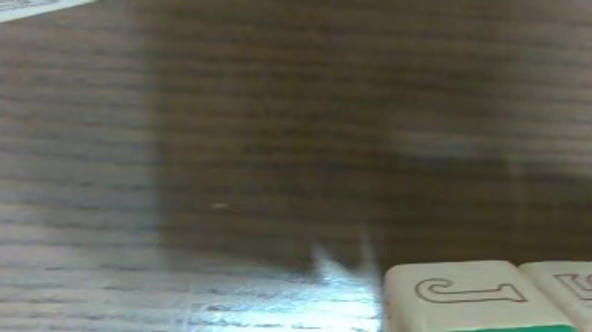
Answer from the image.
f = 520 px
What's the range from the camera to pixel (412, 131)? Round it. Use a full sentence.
From the viewpoint of this photo, pixel (412, 131) is 11 cm away.
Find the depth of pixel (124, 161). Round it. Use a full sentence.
From the lens, pixel (124, 161) is about 11 cm away.
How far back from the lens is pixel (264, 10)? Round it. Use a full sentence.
From the viewpoint of this photo, pixel (264, 10) is 10 cm away.
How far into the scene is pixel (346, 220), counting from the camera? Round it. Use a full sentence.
Relative to the camera, pixel (346, 220) sits at a depth of 11 cm.
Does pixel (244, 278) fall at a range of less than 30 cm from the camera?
Yes
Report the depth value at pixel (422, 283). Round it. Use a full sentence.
In this image, the depth of pixel (422, 283) is roughly 10 cm.
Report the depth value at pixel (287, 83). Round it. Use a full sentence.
Pixel (287, 83) has a depth from the camera of 10 cm.
